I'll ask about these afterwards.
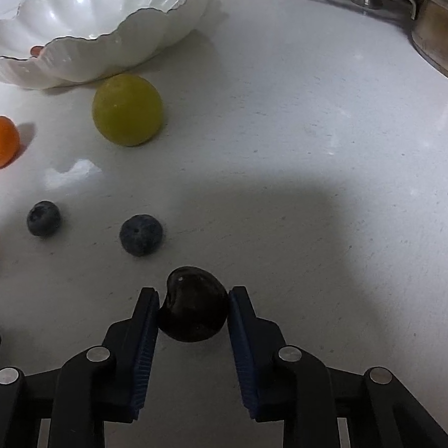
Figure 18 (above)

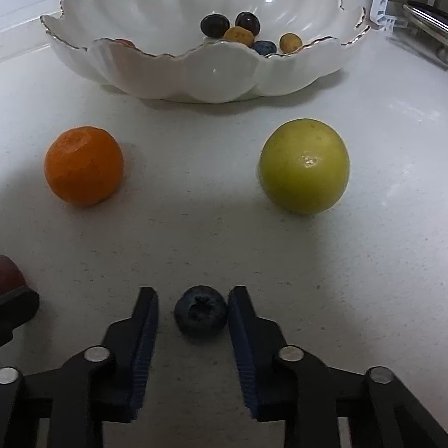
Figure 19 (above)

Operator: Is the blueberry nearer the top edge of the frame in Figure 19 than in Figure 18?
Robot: No
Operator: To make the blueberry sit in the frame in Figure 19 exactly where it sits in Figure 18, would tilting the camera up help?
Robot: No
